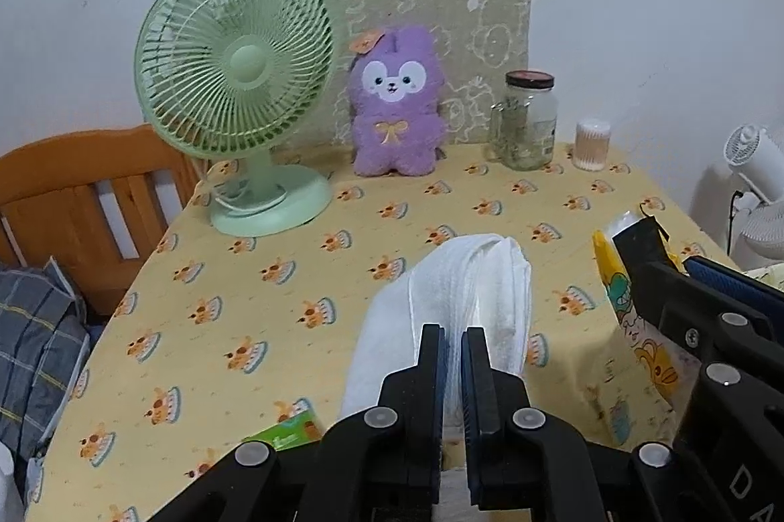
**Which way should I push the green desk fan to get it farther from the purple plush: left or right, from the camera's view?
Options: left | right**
left

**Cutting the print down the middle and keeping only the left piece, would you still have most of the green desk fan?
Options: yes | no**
yes

